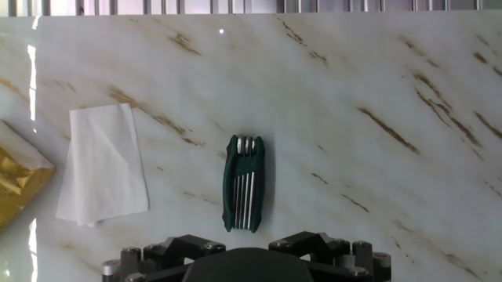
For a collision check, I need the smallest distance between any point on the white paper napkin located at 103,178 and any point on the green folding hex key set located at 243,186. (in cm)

approximately 9.2cm

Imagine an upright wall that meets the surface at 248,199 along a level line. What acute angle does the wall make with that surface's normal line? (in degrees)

approximately 2 degrees

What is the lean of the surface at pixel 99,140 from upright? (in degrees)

approximately 83 degrees

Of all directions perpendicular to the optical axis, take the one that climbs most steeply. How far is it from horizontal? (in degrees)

approximately 1 degree

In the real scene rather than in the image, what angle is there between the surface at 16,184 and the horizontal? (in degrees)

approximately 25 degrees

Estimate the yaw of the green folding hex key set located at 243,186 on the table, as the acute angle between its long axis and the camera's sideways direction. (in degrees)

approximately 90 degrees

